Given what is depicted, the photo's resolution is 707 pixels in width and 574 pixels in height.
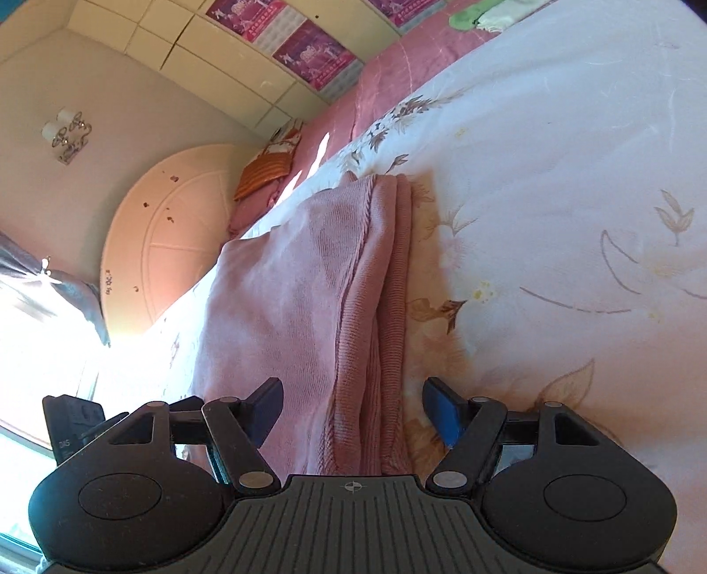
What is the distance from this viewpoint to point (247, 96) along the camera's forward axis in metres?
2.02

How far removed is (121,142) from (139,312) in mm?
1109

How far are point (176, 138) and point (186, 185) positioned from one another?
47.2 centimetres

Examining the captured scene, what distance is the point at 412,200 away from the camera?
0.706 ft

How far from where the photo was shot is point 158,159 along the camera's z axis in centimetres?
160.3

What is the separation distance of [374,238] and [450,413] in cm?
11.2

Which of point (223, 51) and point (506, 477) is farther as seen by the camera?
point (223, 51)

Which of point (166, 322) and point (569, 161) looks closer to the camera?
point (569, 161)

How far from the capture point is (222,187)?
1.82m

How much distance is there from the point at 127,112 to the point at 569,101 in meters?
2.38

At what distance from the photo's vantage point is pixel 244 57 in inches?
68.74

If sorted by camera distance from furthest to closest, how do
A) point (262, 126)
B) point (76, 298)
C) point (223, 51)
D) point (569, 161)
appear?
1. point (262, 126)
2. point (223, 51)
3. point (76, 298)
4. point (569, 161)

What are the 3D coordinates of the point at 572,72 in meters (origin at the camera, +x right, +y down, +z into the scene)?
(0.140, -0.151, 0.139)

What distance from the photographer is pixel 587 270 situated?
107mm

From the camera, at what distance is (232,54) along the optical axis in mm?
1715

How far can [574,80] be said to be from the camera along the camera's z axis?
0.14m

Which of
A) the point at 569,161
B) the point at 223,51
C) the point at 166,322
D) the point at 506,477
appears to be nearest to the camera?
the point at 506,477

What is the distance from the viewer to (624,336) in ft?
0.29

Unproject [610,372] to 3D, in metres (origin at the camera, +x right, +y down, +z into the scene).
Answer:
(0.087, 0.023, 0.087)

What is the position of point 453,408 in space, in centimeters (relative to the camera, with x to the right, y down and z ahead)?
(3.1, 3.3, 9.9)

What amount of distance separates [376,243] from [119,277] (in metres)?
1.49

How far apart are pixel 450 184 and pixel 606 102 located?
0.12 meters

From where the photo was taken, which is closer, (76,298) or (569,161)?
(569,161)
